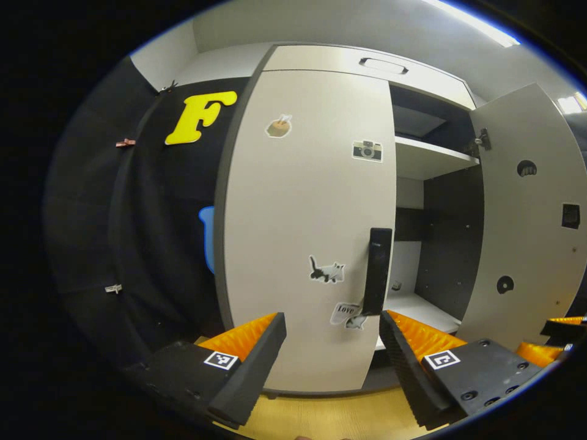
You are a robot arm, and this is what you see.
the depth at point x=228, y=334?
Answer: Approx. 10.5 cm.
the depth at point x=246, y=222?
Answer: Approx. 27.8 cm.
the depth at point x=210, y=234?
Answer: Approx. 67.3 cm.
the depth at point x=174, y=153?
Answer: Approx. 66.2 cm.
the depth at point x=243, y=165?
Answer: Approx. 27.7 cm.
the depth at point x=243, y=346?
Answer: Approx. 9.4 cm.
